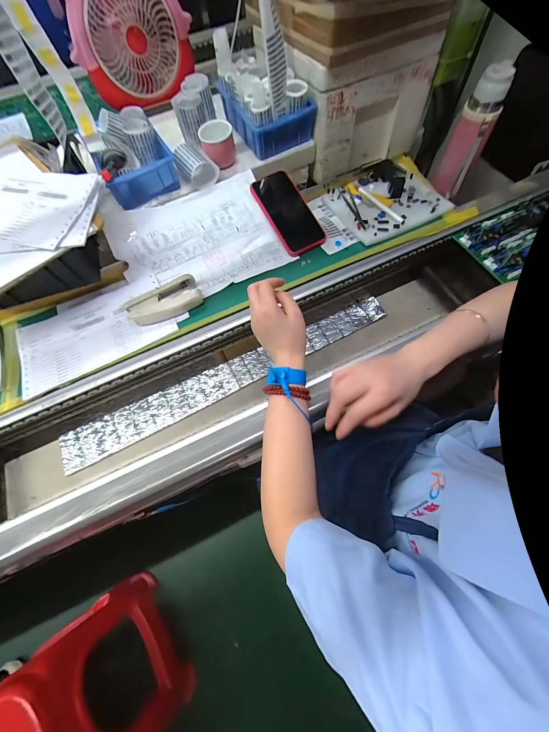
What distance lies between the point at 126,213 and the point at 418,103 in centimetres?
64.8

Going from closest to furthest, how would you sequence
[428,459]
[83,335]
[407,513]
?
[407,513]
[428,459]
[83,335]

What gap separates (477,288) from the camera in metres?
0.597

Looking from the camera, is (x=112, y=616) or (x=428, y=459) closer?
(x=428, y=459)

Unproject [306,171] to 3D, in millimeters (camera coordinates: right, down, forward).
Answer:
(71, -427, 617)

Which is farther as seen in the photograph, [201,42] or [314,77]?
[201,42]

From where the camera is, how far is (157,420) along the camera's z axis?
19.88 inches

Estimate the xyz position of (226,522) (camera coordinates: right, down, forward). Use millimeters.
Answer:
(-172, 561, 1005)

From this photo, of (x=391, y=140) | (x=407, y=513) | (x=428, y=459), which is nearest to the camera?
(x=407, y=513)

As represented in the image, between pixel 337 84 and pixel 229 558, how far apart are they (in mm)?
1303

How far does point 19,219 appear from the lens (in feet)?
1.310

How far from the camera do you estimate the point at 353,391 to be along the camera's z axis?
0.309 m

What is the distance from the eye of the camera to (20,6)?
34.5 cm

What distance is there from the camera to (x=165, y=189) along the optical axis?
53.3 centimetres

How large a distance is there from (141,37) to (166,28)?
0.098m

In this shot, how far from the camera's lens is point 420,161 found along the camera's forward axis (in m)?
0.825

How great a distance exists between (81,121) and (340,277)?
0.498 m

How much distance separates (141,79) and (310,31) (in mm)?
435

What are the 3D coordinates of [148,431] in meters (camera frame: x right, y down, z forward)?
(-0.225, 0.117, 0.500)

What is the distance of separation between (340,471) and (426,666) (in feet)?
1.196

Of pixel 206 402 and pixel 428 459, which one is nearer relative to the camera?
pixel 428 459

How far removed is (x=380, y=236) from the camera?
497 mm

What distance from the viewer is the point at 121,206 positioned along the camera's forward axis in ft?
1.730
